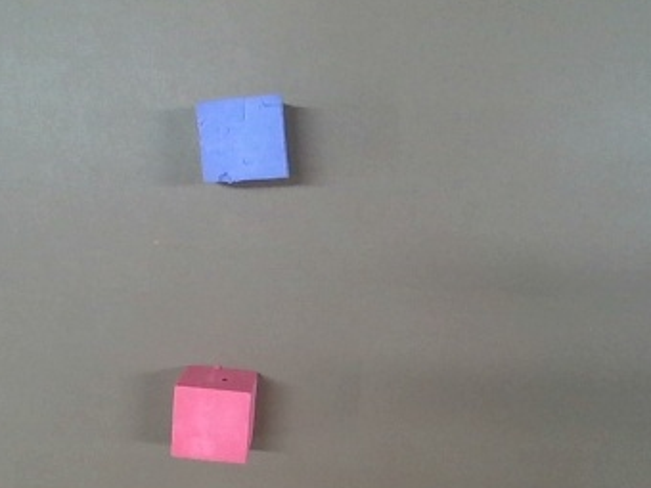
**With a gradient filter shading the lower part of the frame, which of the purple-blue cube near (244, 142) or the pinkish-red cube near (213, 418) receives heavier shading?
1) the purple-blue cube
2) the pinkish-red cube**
2

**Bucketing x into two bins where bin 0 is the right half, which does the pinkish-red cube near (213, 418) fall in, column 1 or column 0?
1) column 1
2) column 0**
1

